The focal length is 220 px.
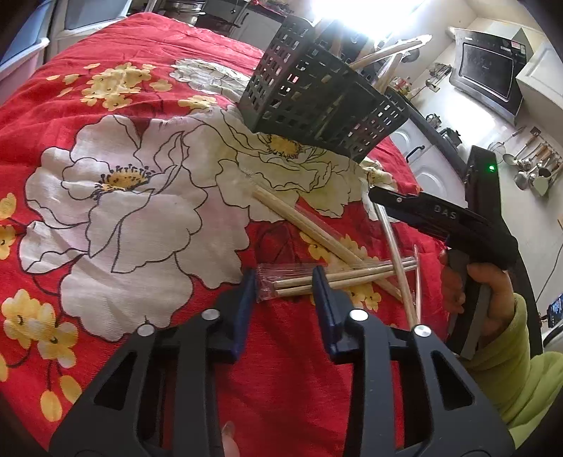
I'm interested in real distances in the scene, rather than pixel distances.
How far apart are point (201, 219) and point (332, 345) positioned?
0.296ft

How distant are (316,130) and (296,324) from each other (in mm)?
186

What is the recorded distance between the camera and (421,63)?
148.4 cm

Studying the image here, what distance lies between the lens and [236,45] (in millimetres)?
364

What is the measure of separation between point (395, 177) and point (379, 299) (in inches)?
11.08

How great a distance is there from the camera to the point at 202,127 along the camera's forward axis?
0.141m

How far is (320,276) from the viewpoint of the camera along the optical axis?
10.8 cm

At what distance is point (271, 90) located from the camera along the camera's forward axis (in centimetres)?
15.7

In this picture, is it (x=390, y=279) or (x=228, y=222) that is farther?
(x=390, y=279)

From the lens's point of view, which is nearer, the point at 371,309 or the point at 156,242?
the point at 156,242

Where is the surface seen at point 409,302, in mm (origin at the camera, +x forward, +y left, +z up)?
(156, -111, -68)

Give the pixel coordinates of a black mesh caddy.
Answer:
[317, 102]

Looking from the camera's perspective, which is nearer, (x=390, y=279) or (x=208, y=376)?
(x=208, y=376)

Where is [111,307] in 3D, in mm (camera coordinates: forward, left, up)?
(64, 70, -35)

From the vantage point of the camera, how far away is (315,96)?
0.560ft

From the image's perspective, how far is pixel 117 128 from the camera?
0.101 metres

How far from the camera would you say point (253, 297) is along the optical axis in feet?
0.331

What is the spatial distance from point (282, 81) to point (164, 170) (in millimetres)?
116
